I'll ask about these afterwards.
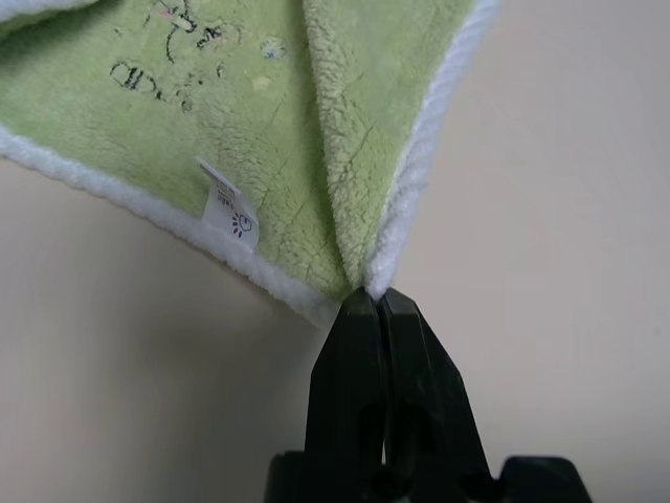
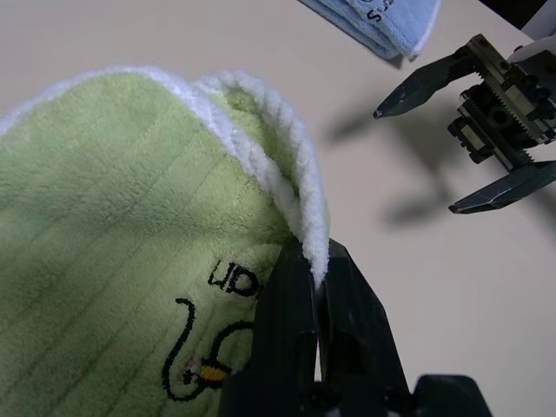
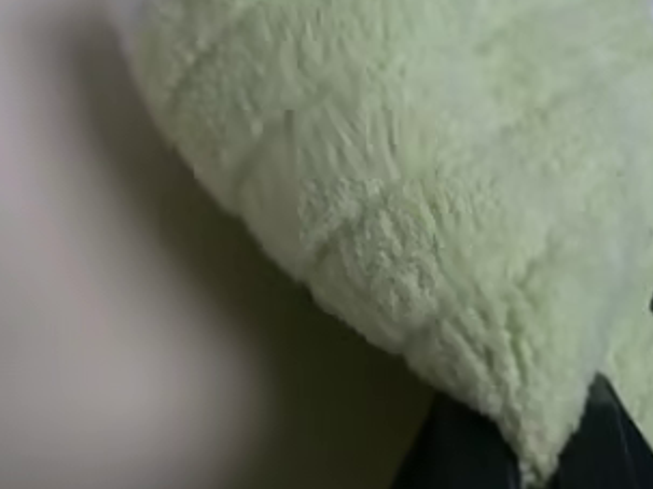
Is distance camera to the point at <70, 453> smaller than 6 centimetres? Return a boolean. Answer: false
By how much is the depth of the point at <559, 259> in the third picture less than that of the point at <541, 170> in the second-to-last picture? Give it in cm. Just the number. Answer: 10.2
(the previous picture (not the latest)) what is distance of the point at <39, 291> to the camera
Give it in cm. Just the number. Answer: 11.1
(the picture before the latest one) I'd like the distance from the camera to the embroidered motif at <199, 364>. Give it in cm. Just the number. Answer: 11.4
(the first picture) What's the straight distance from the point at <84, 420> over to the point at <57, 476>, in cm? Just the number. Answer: 2.1
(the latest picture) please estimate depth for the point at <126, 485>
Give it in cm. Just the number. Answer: 12.0
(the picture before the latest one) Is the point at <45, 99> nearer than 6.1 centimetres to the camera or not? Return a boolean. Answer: false
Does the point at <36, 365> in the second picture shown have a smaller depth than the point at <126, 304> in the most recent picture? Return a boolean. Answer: true
